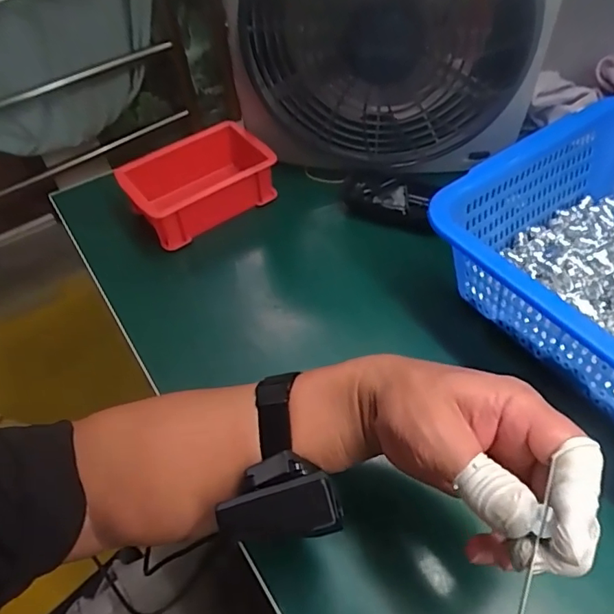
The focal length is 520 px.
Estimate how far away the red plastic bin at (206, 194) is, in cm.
56.1
